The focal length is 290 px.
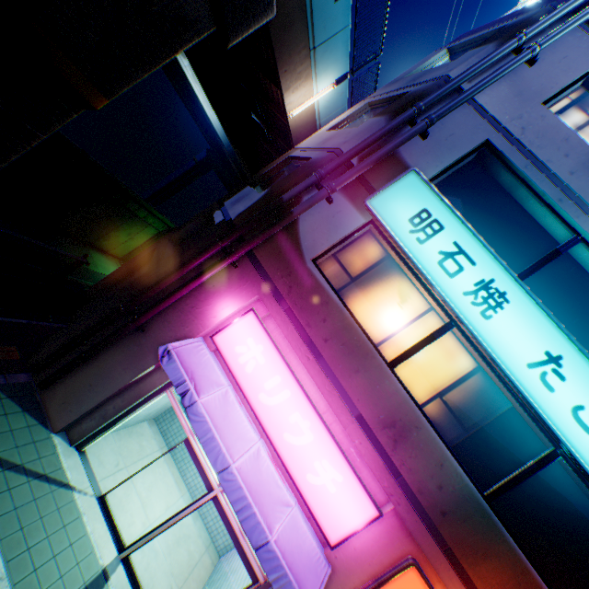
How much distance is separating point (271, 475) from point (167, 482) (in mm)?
4549

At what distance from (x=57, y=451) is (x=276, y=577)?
5.13m

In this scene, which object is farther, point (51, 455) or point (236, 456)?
point (51, 455)

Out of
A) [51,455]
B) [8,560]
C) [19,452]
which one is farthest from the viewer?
[51,455]

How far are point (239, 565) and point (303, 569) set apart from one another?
3.24 metres

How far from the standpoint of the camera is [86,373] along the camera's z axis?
21.6 feet

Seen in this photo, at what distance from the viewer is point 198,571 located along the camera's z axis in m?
7.56

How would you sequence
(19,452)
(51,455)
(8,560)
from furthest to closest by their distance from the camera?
1. (51,455)
2. (19,452)
3. (8,560)

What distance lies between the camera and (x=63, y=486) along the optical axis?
5949 mm

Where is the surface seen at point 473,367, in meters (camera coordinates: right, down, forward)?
(3.70, 1.51, 6.08)

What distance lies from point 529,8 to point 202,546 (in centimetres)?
1690

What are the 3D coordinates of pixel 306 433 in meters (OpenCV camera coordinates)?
(0.24, 2.72, 5.77)

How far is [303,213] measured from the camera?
633 centimetres

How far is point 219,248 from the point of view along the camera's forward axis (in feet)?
21.0

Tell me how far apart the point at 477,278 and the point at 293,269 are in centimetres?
366

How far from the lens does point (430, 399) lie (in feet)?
19.9

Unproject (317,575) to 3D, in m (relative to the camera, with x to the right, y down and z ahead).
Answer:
(0.39, 4.92, 5.15)

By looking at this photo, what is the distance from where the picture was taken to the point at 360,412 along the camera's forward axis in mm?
5633

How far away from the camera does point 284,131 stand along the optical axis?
12.6 m

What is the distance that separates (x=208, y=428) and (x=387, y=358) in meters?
3.87

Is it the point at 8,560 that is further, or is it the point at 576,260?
the point at 576,260

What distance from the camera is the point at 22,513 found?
16.8 ft

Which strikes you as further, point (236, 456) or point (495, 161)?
point (495, 161)
